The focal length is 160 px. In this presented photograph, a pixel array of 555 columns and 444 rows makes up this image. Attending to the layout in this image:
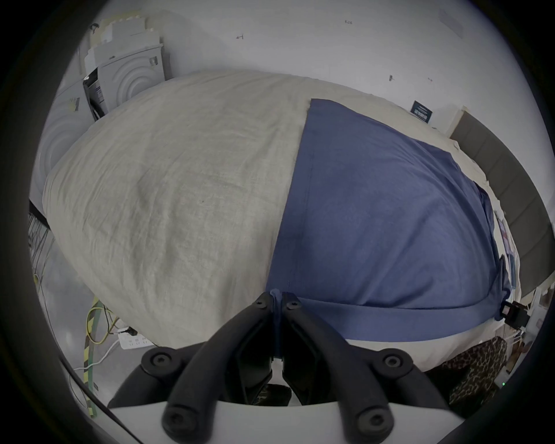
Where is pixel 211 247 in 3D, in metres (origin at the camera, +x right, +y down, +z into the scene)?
(-0.053, 0.020, 0.124)

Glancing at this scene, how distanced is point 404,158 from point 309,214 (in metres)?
0.276

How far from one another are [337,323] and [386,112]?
0.689m

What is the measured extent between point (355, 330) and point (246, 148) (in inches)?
9.28

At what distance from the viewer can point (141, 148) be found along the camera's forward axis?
191 mm

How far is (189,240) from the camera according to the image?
0.409 ft

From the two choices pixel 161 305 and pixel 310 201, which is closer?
pixel 161 305

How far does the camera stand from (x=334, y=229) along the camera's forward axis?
0.542 feet

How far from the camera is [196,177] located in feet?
0.528

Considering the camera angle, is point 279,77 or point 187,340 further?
point 279,77

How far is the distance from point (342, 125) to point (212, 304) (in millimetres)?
356

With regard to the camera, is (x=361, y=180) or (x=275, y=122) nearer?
(x=361, y=180)

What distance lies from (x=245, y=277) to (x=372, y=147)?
0.300 m

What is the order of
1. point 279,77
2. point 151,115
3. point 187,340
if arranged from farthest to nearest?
point 279,77, point 151,115, point 187,340

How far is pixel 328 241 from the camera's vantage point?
6.22 inches

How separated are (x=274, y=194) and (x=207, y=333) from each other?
5.24 inches

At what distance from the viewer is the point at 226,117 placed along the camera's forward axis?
0.798 ft

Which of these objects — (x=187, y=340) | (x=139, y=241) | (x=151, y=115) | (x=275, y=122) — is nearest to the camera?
(x=187, y=340)

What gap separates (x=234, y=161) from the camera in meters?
0.178

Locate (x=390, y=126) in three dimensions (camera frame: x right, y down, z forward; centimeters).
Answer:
(30.8, -26.4, 32.9)

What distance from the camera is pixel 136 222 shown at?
0.410 ft

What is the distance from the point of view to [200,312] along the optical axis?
0.323 ft

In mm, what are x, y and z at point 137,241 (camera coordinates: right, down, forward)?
(-131, 18, 116)
